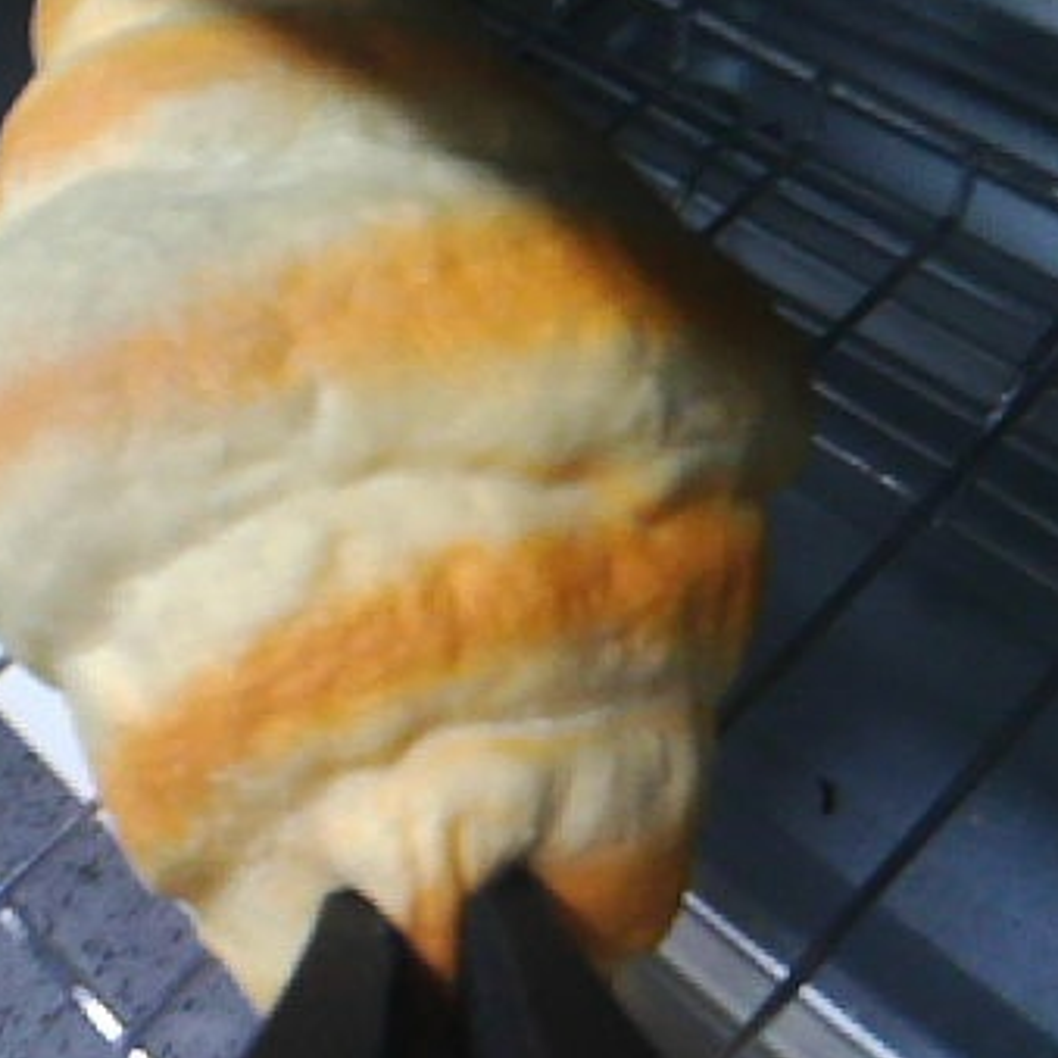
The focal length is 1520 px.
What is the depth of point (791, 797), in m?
0.23
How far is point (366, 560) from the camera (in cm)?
11.2
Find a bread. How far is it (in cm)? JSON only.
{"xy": [347, 429], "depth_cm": 11.5}
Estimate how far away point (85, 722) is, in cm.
12.0
